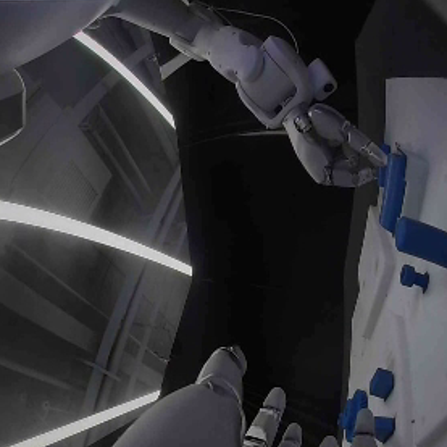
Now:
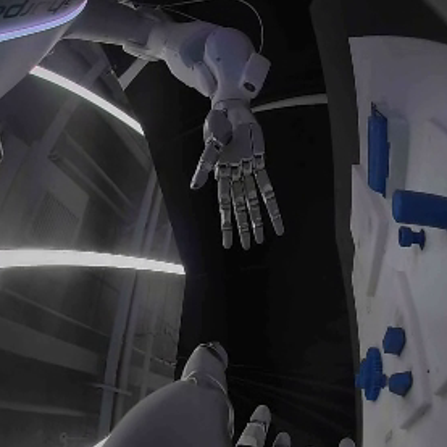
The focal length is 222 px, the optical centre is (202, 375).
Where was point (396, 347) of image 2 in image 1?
[383, 391]
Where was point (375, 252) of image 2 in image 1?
[377, 294]
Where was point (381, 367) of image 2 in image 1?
[366, 410]
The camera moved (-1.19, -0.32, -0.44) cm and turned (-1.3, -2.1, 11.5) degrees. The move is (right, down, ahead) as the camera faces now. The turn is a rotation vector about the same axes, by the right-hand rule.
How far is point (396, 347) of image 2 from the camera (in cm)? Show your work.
In image 1: (383, 391)
Lens distortion: too large to triangulate
Depth by eye ≈ 13.2 cm
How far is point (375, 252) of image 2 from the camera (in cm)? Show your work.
In image 1: (377, 294)
Lens distortion: too large to triangulate
Depth by eye ≈ 18.2 cm
